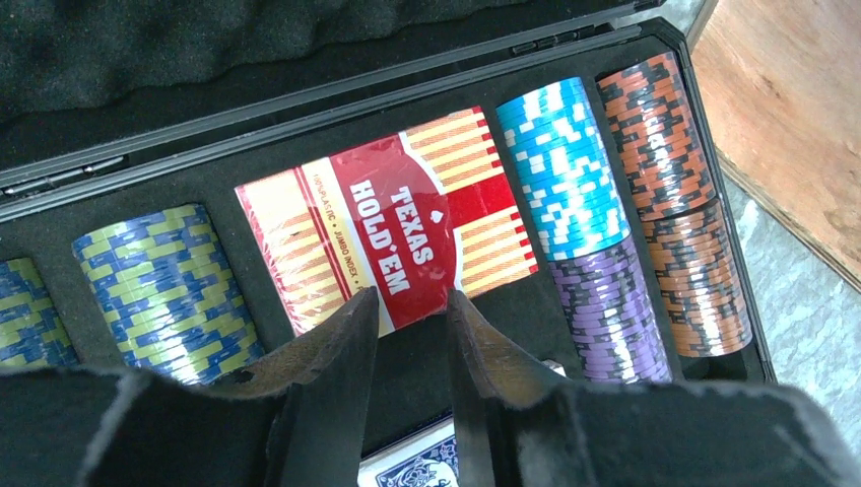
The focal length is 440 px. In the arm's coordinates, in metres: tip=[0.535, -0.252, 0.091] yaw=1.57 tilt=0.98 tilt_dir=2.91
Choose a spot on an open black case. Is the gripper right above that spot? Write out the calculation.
Open black case: pixel (305, 112)
Spot straight below the gripper: (404, 295)
Offset right in the image ≈ -0.036 m
Offset up in the image ≈ 0.065 m
Image right, in the arm's axes = (cos(yaw), sin(yaw)) = (cos(1.57), sin(1.57)) = (0.001, 1.000)
Image up, in the arm's axes = (-sin(yaw), cos(yaw)) = (-1.000, 0.001)
Move = offset right · image right + offset up · image up = -0.036 · (0.001, 1.000) + 0.065 · (-1.000, 0.001) = (-0.065, -0.036) m
New position = tip + move = (0.535, -0.252) + (-0.065, -0.036) = (0.470, -0.288) m
Length of the move = √((-0.065)² + (-0.036)²) = 0.074 m
Lined up (within 0.02 m)? 0.074 ≥ 0.02, so no
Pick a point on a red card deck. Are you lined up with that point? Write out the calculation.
Red card deck: pixel (396, 217)
Spot straight below the gripper: (404, 295)
Offset right in the image ≈ -0.004 m
Offset up in the image ≈ 0.028 m
Image right, in the arm's axes = (cos(yaw), sin(yaw)) = (cos(1.57), sin(1.57)) = (0.001, 1.000)
Image up, in the arm's axes = (-sin(yaw), cos(yaw)) = (-1.000, 0.001)
Move = offset right · image right + offset up · image up = -0.004 · (0.001, 1.000) + 0.028 · (-1.000, 0.001) = (-0.028, -0.004) m
New position = tip + move = (0.535, -0.252) + (-0.028, -0.004) = (0.507, -0.256) m
Length of the move = √((-0.028)² + (-0.004)²) = 0.028 m
Lined up (within 0.02 m)? 0.028 ≥ 0.02, so no
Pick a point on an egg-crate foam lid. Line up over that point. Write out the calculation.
Egg-crate foam lid: pixel (203, 41)
Spot straight below the gripper: (404, 295)
Offset right in the image ≈ -0.068 m
Offset up in the image ≈ 0.083 m
Image right, in the arm's axes = (cos(yaw), sin(yaw)) = (cos(1.57), sin(1.57)) = (0.001, 1.000)
Image up, in the arm's axes = (-sin(yaw), cos(yaw)) = (-1.000, 0.001)
Move = offset right · image right + offset up · image up = -0.068 · (0.001, 1.000) + 0.083 · (-1.000, 0.001) = (-0.083, -0.068) m
New position = tip + move = (0.535, -0.252) + (-0.083, -0.068) = (0.452, -0.320) m
Length of the move = √((-0.083)² + (-0.068)²) = 0.107 m
Lined up to begin with (within 0.02 m)? 0.107 ≥ 0.02, so no
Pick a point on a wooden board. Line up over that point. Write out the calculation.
Wooden board: pixel (791, 122)
Spot straight below the gripper: (404, 295)
Offset right in the image ≈ 0.271 m
Offset up in the image ≈ 0.107 m
Image right, in the arm's axes = (cos(yaw), sin(yaw)) = (cos(1.57), sin(1.57)) = (0.001, 1.000)
Image up, in the arm's axes = (-sin(yaw), cos(yaw)) = (-1.000, 0.001)
Move = offset right · image right + offset up · image up = 0.271 · (0.001, 1.000) + 0.107 · (-1.000, 0.001) = (-0.107, 0.271) m
New position = tip + move = (0.535, -0.252) + (-0.107, 0.271) = (0.428, 0.019) m
Length of the move = √((-0.107)² + 0.271²) = 0.291 m
Lined up to begin with (within 0.02 m)? 0.291 ≥ 0.02, so no
